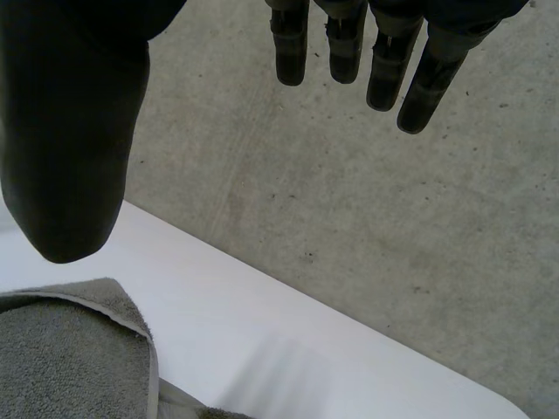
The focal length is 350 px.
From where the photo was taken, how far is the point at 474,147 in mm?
566

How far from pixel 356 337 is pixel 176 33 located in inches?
27.07

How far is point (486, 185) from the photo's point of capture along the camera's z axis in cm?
56.7

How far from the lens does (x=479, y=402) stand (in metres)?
0.548

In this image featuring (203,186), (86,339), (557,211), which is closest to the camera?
(86,339)

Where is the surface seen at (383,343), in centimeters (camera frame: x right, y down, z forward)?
(18.9, 24.3, 60.7)

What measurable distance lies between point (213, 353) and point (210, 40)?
57.9 cm

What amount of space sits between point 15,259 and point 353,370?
0.496 m

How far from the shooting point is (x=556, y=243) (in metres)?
0.545

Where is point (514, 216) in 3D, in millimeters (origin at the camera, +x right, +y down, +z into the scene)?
(391, 17, 560)

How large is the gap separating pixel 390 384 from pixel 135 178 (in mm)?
645

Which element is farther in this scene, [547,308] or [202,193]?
[202,193]

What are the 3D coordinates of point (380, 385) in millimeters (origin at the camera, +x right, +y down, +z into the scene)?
(149, 256, 490)

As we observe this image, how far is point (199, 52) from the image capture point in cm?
69.5

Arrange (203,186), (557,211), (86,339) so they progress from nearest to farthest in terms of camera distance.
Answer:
(86,339), (557,211), (203,186)

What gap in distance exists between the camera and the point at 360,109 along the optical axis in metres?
0.615

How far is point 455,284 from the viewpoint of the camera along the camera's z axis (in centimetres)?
59.9

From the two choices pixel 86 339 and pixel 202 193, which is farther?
pixel 202 193

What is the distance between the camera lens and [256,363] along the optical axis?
43.2 centimetres

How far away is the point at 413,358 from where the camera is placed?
597 millimetres

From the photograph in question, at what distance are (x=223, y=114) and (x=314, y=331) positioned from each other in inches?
17.51

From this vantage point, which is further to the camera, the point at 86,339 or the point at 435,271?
the point at 435,271

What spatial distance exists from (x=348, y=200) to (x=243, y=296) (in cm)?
25.7
